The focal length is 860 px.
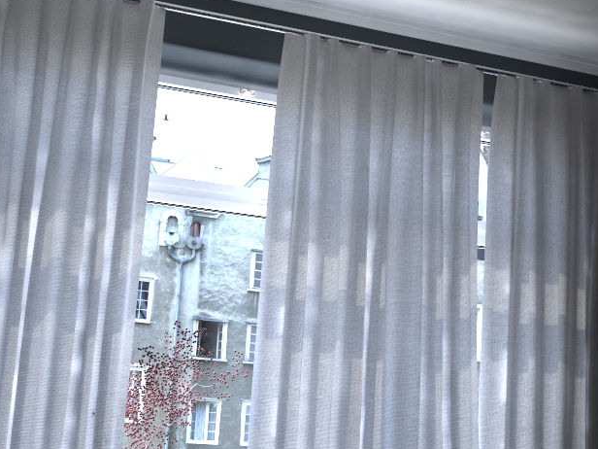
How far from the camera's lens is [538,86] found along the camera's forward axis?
3.57 meters

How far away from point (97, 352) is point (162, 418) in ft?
1.68

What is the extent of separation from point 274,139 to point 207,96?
50cm

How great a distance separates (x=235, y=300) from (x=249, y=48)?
0.99 metres

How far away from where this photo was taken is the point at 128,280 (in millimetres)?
2916

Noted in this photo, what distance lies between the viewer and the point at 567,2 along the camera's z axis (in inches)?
134

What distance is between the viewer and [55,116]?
9.61 feet

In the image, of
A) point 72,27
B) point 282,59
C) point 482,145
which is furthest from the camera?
point 482,145

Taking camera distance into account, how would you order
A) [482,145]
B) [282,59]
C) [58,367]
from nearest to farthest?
[58,367], [282,59], [482,145]

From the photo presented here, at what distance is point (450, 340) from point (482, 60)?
127 cm

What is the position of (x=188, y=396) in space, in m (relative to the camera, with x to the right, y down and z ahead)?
(-0.43, 0.66, 3.29)

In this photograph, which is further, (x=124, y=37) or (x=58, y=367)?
(x=124, y=37)

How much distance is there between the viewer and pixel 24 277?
2834 millimetres

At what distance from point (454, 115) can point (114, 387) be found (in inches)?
66.2

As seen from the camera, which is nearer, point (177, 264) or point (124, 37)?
point (124, 37)

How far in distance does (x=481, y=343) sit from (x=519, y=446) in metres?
0.41

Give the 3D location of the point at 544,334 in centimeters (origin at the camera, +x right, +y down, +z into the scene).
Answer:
(95, 43, 332)

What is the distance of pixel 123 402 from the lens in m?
2.86

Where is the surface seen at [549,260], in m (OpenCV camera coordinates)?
(0.99, 0.14, 3.38)

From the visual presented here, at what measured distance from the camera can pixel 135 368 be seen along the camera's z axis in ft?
10.7

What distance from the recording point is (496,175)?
3.44 m

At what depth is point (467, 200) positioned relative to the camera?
131 inches

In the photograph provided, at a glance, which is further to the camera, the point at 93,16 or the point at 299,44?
the point at 299,44
